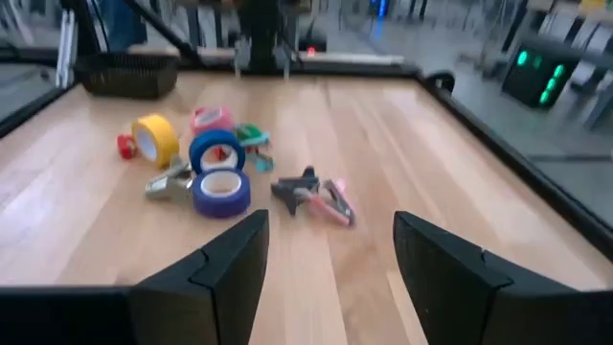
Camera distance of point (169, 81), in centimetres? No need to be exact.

Around 58 centimetres.

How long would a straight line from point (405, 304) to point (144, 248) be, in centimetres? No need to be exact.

That's roughly 24 centimetres.

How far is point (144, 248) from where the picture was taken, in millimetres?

291 millimetres or so.

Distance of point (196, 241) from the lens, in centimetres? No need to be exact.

Depth: 30 centimetres.

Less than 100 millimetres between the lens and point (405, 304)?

No

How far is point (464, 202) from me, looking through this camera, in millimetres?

About 382 millimetres.

